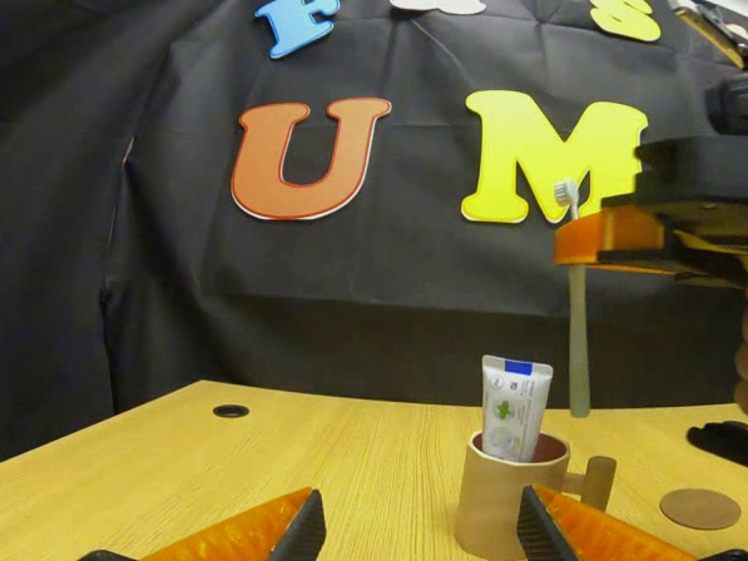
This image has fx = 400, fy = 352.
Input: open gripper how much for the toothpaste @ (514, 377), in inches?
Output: 1.5
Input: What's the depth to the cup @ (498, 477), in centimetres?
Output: 23.0
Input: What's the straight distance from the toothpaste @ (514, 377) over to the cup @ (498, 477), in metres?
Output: 0.072
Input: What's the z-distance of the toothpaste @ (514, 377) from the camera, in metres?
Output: 0.230
